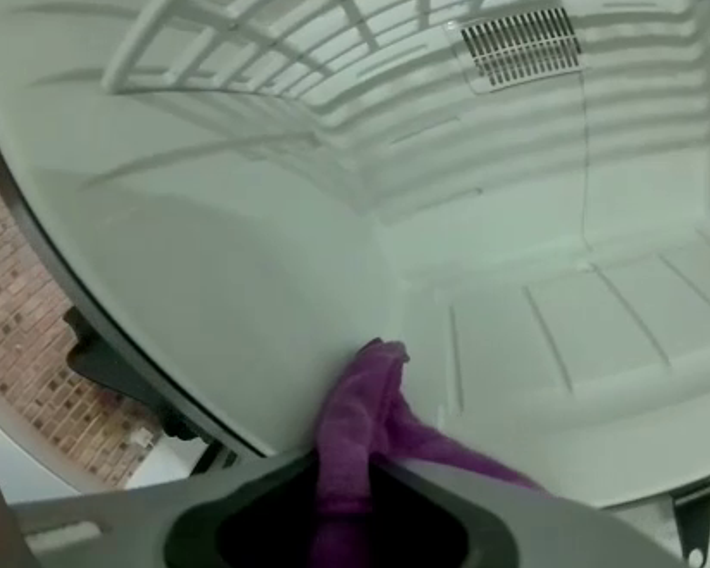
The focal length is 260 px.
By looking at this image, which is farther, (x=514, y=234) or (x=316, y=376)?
(x=514, y=234)

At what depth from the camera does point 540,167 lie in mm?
180

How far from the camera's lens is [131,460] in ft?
2.710

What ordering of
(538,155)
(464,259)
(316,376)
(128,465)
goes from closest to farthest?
1. (316,376)
2. (538,155)
3. (464,259)
4. (128,465)

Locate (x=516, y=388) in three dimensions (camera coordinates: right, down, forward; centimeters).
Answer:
(9.8, 5.9, 13.5)

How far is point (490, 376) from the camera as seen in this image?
15.1 centimetres

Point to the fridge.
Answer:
(597, 324)

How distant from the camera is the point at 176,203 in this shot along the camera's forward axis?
3.23 inches

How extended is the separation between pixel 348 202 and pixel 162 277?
15.9 centimetres

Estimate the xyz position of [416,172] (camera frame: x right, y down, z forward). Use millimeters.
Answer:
(50, -91, 208)

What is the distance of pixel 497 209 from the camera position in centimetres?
20.5

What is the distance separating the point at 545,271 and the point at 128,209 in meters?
0.258

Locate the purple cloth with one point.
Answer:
(350, 427)

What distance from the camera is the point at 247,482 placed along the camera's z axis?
6.3 centimetres

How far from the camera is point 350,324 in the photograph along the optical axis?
16.0cm

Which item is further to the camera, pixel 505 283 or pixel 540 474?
pixel 505 283

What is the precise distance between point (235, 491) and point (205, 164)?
123 mm

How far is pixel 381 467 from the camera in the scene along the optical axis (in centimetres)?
8.4

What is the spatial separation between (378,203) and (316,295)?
0.124 metres
